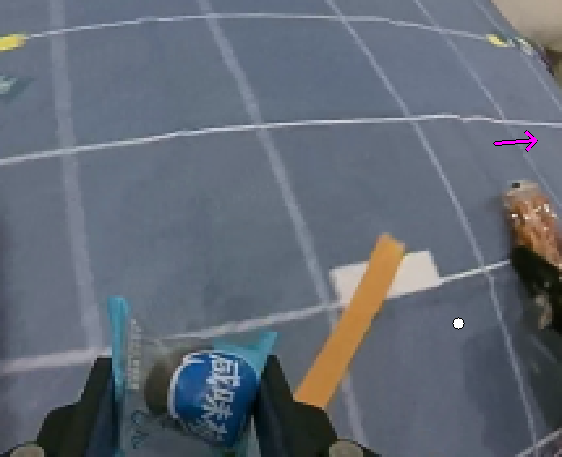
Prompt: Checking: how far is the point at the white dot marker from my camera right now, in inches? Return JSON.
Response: {"result_in": 10.2}

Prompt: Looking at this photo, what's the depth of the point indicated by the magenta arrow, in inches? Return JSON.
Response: {"result_in": 15.0}

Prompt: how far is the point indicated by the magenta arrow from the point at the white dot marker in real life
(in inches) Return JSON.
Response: {"result_in": 9.2}

